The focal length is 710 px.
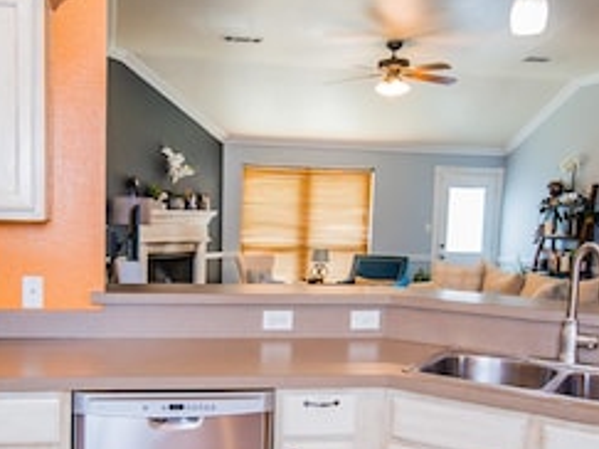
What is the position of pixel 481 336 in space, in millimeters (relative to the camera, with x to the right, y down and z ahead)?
(671, 432, 2712)

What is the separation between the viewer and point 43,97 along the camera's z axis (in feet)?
7.50

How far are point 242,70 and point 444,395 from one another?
613 cm

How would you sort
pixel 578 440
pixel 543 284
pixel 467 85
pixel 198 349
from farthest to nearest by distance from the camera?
pixel 467 85
pixel 543 284
pixel 198 349
pixel 578 440

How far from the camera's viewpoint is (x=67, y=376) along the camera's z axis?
2.00 m

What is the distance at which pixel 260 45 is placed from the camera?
697cm

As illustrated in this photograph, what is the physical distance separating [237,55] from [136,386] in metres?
5.76

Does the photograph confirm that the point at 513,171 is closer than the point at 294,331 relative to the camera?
No

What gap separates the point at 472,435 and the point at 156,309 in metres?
1.24

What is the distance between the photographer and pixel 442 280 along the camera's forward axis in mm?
8018

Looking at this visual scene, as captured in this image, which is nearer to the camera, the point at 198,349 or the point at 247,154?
the point at 198,349

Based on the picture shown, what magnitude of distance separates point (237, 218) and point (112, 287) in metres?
6.57

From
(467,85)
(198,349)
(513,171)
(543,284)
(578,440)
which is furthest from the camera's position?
(513,171)

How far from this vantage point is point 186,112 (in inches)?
331

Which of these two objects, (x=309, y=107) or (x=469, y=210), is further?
(x=469, y=210)

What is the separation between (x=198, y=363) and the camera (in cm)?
224

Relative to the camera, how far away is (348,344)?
9.07 ft

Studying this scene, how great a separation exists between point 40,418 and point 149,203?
460cm

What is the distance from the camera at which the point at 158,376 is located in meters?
2.07

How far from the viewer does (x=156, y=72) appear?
7.65 metres

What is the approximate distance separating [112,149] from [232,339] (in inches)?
164

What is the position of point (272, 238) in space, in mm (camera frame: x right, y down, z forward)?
(-406, 214, 9566)

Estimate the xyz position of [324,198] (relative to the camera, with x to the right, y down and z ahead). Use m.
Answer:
(0.29, -0.32, 9.84)
